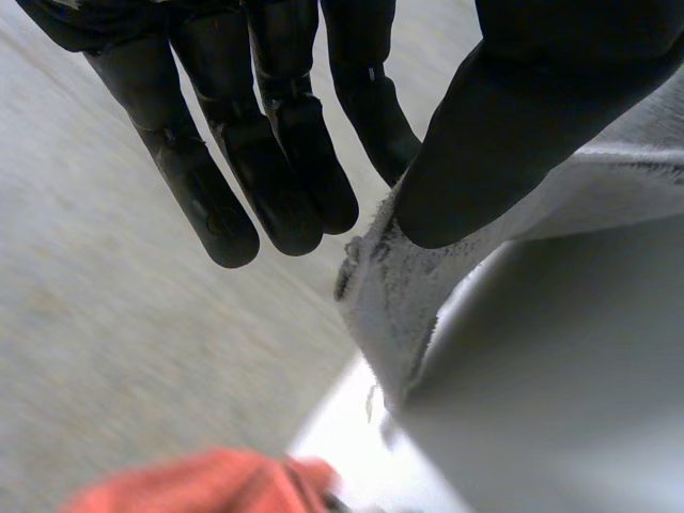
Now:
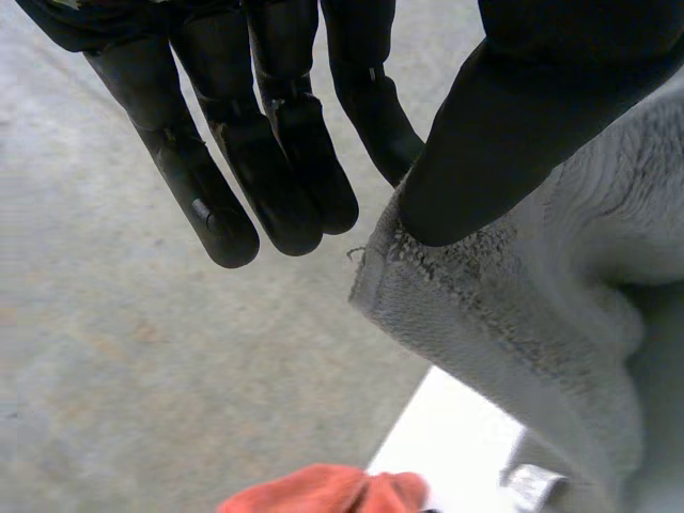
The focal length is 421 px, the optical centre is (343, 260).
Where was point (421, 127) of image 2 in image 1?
hidden
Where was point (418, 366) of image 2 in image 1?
[346, 350]
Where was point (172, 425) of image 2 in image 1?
[69, 407]
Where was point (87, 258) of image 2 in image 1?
out of view
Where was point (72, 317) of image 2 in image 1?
out of view
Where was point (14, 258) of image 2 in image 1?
out of view
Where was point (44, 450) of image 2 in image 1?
out of view
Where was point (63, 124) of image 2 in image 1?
out of view
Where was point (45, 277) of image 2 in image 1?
out of view
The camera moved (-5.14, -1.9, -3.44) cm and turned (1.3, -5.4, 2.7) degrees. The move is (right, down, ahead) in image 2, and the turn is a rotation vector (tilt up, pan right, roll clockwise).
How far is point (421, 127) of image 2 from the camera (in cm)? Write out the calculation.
In image 1: hidden, so can't triangulate
Depth by eye ~ 82.0 cm
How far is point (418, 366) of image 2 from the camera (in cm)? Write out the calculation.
In image 1: (346, 350)
Lens distortion: small
With the camera's turn undone = (346, 350) rotated by (-1.3, 5.4, -2.7) degrees = (390, 359)
Shift in x = 390 - 418 = -28 px
Pixels from centre = 390 - 343 = 47 px
Depth = (focal length * move right - pixels from centre * move ahead) / shift = (421 * (-5.14) - 47 * (-3.44)) / (-28) = (-2163.94 - (-161.68)) / (-28) = -2002.26 / (-28) = 71.5 cm
